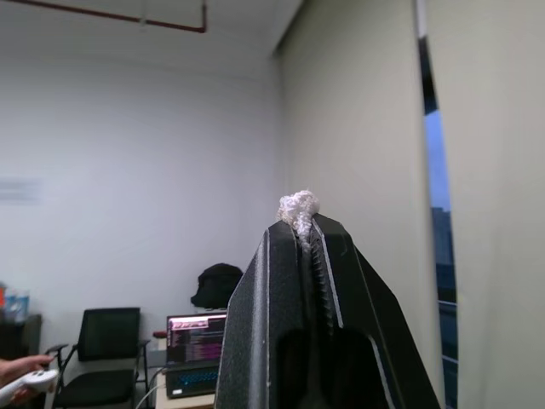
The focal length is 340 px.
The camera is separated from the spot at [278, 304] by 6 centimeters.
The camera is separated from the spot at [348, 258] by 7 centimeters.
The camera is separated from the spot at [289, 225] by 9 centimeters.
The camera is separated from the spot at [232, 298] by 7 centimeters.
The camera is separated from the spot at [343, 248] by 7 centimeters.
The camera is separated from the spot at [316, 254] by 8 centimeters.
